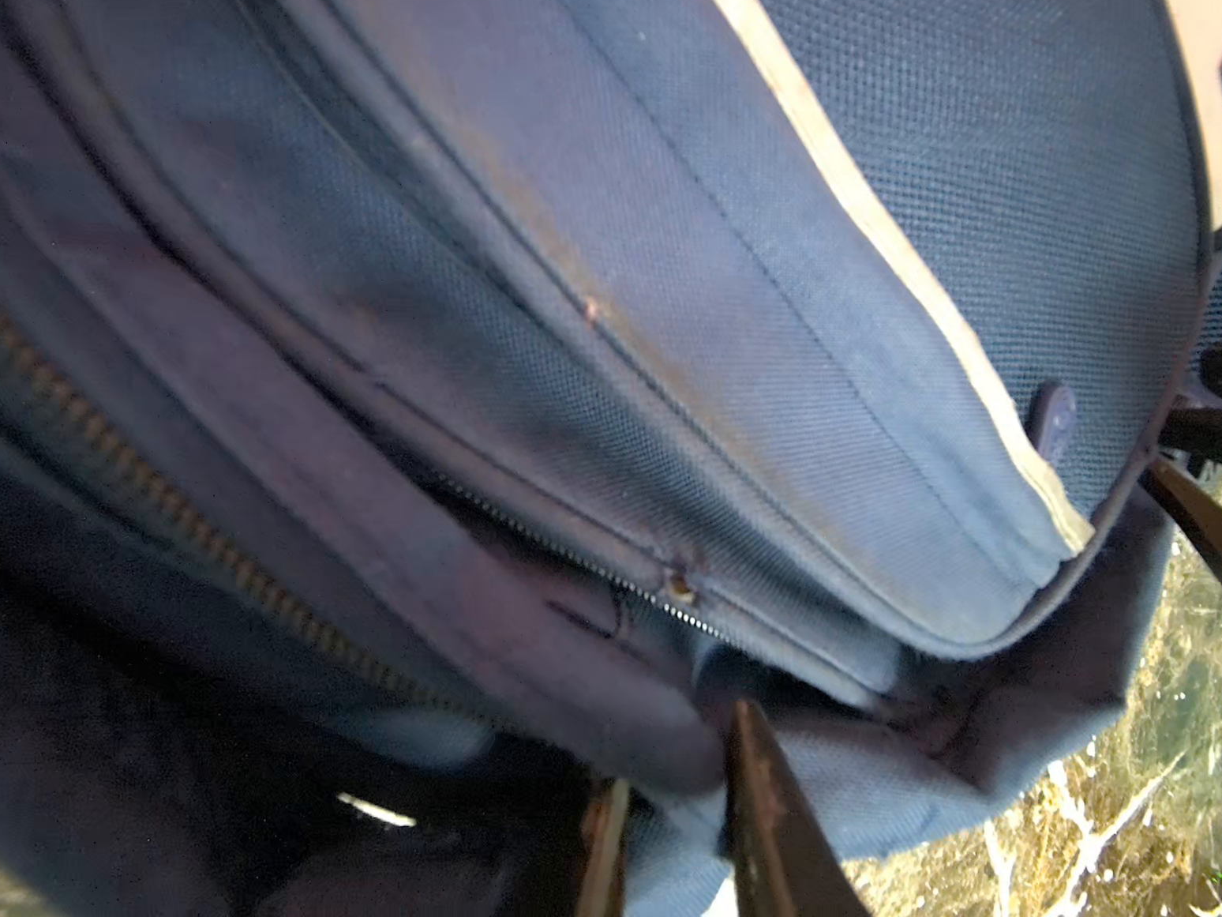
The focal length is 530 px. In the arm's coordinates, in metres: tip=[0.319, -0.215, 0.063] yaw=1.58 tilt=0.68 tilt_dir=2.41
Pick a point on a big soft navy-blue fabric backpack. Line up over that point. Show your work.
Big soft navy-blue fabric backpack: at (509, 329)
Where the gripper would land: (678, 730)
Offset right in the picture ~ -0.029 m
Offset up in the picture ~ 0.064 m
Picture right, in the arm's axes = (cos(yaw), sin(yaw)) = (cos(1.58), sin(1.58)) = (-0.009, 1.000)
Picture up, in the arm's axes = (-sin(yaw), cos(yaw)) = (-1.000, -0.009)
Move = offset right * picture right + offset up * picture up = -0.029 * (-0.009, 1.000) + 0.064 * (-1.000, -0.009) = (-0.064, -0.030) m
Target = tip + move = (0.319, -0.215) + (-0.064, -0.030) = (0.255, -0.245) m
Distance to move = sqrt((-0.064)**2 + (-0.030)**2) = 0.071 m
Already lined up (within 0.02 m)? 0.071 >= 0.02, so no
